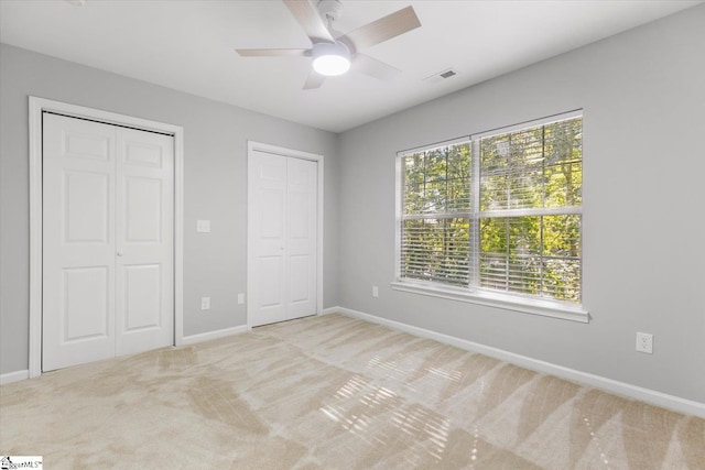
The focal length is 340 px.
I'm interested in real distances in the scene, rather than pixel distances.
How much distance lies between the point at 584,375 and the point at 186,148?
4.04 meters

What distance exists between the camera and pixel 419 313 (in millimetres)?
3697

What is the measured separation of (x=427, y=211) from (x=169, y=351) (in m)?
2.97

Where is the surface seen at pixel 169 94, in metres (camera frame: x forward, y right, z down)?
(3.29, -1.80, -1.39)

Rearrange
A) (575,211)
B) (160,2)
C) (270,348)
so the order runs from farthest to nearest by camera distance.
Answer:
1. (270,348)
2. (575,211)
3. (160,2)

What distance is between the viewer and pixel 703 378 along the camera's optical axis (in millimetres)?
2062

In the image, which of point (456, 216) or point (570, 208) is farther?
point (456, 216)

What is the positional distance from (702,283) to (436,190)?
2140 mm

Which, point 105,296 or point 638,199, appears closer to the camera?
point 638,199

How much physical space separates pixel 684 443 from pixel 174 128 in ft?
14.6

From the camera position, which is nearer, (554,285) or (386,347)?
(554,285)

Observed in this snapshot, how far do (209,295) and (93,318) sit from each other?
0.99 meters

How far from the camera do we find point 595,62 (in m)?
2.48

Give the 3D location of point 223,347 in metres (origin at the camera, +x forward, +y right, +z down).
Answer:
(3.32, -1.28, 1.11)

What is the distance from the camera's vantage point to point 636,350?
7.55 ft

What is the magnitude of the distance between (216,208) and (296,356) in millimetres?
1787

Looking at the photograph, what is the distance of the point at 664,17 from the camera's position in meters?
2.18

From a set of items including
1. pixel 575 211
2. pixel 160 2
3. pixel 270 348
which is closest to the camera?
pixel 160 2

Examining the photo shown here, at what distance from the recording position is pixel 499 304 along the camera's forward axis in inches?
118

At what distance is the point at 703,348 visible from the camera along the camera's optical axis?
207cm

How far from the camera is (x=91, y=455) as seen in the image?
171 centimetres

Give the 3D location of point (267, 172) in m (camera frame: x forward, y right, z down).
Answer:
(4.09, -1.04, -0.77)

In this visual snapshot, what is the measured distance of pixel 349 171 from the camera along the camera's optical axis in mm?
4617
